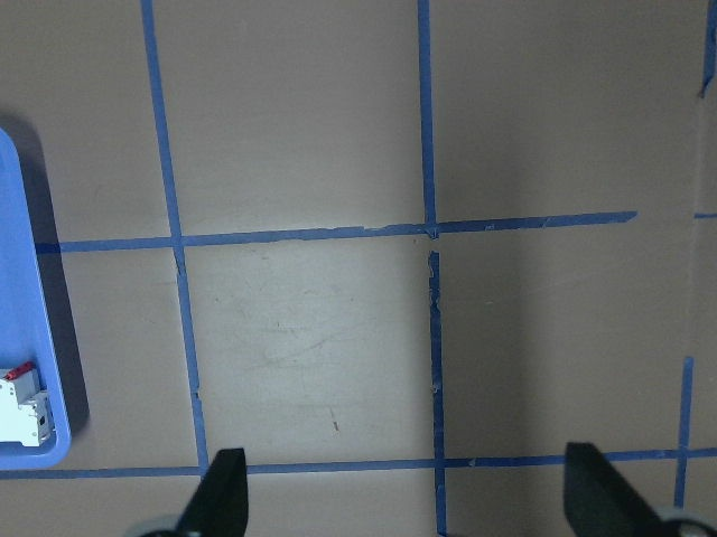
Find the depth of the spot at column 131, row 455.
~54 centimetres
Find the depth of the spot at column 352, row 262.
~49 centimetres
Find the depth of the spot at column 86, row 58.
~46 centimetres
Find the depth of the spot at column 225, row 297.
~50 centimetres
Find the depth of the spot at column 76, row 204.
~49 centimetres
Find the depth of the spot at column 388, row 307.
~50 centimetres
